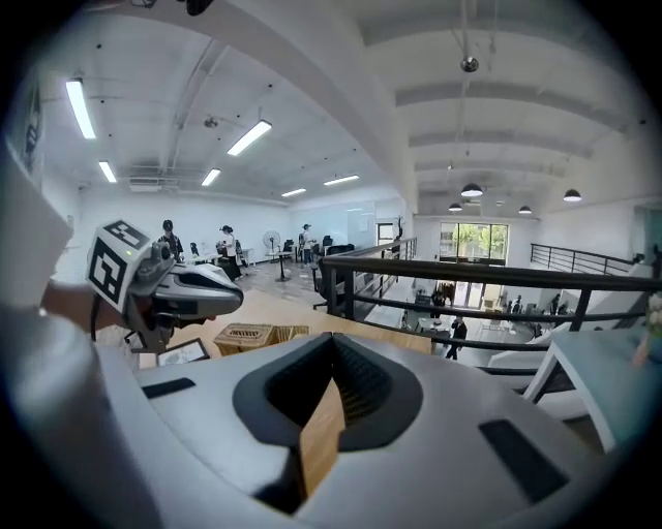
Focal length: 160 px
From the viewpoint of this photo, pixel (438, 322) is 5.65 meters away.
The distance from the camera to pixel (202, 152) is 3.25 meters.
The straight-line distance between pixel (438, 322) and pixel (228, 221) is 9.83 meters.
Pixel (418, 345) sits 0.52 meters from the camera.
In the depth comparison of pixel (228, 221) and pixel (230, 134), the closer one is pixel (230, 134).
